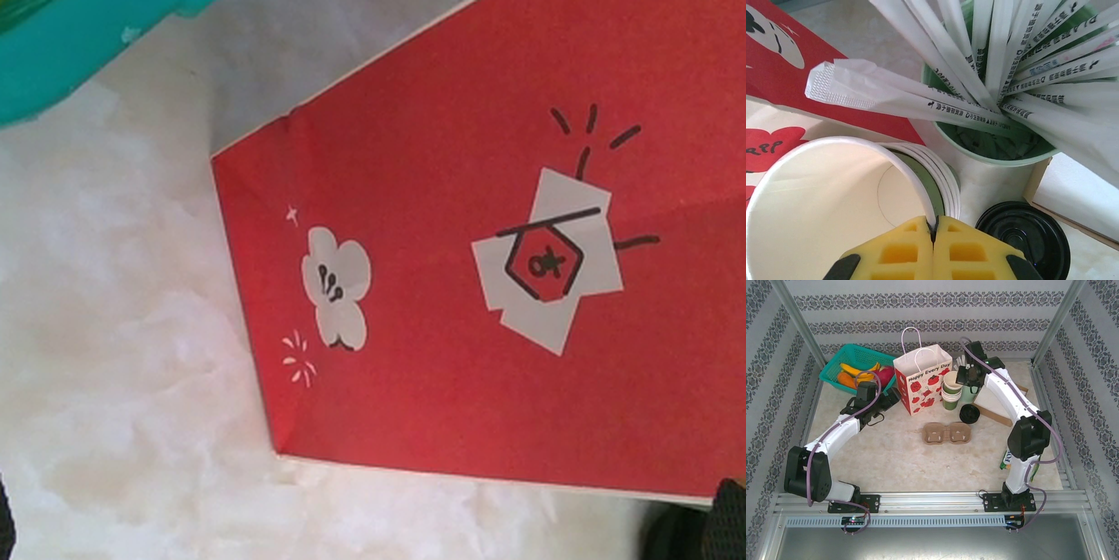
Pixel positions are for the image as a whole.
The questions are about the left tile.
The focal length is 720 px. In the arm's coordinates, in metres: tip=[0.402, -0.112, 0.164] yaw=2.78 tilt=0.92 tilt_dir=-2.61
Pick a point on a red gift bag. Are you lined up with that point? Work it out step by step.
Red gift bag: at (603, 81)
Going straight down, the gripper lands at: (32, 444)
Gap right in the image ≈ 0.053 m
Gap up in the image ≈ 0.075 m
Image right, in the arm's axes = (cos(yaw), sin(yaw)) = (cos(2.78), sin(2.78)) = (-0.935, 0.354)
Image up, in the arm's axes = (-sin(yaw), cos(yaw)) = (-0.354, -0.935)
Move = gap right · image right + gap up · image up = 0.053 · (-0.935, 0.354) + 0.075 · (-0.354, -0.935) = (-0.076, -0.051) m
New position = tip + move = (0.402, -0.112) + (-0.076, -0.051) = (0.326, -0.163) m
Distance to move = √((-0.076)² + (-0.051)²) = 0.092 m
Lined up (within 0.02 m)? 0.092 ≥ 0.02, so no
